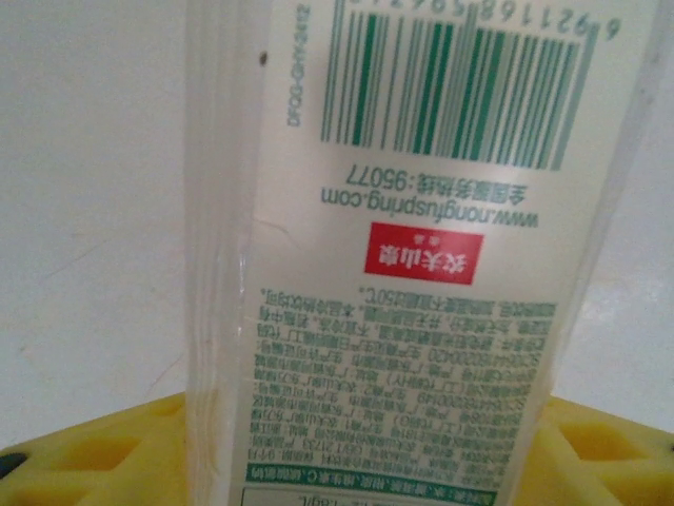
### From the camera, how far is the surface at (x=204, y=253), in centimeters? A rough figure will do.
Approximately 13 cm

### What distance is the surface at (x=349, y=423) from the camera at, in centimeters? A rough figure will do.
Approximately 6 cm

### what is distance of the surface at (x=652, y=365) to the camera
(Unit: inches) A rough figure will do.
Approximately 5 in

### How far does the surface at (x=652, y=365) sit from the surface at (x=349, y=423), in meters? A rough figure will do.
Approximately 0.11 m

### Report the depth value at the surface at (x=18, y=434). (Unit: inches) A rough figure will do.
Approximately 6 in

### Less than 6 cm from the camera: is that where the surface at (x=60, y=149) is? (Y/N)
N

